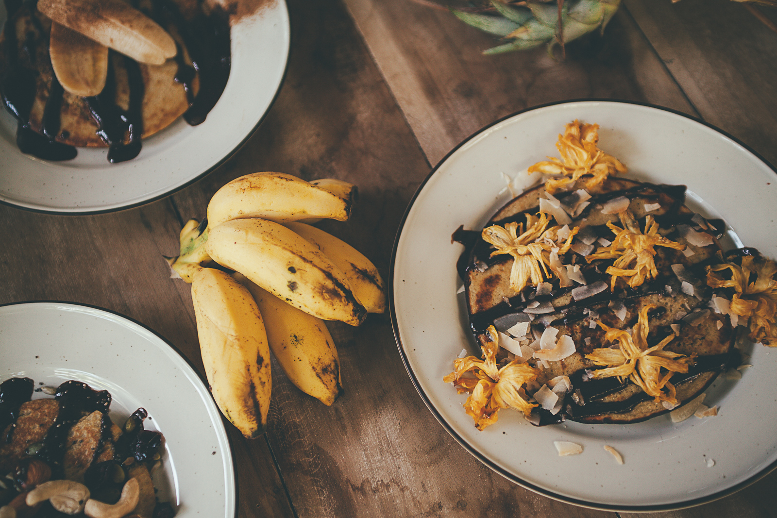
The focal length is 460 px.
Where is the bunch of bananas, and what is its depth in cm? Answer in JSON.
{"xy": [273, 289], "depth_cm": 26.1}
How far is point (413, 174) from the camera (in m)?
0.37
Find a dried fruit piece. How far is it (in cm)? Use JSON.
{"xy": [578, 158], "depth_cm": 31.2}
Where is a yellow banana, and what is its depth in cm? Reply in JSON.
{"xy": [232, 349], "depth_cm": 25.6}
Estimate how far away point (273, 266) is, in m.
0.25
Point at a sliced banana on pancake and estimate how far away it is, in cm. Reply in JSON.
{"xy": [77, 61], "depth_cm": 34.2}
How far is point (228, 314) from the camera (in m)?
0.26
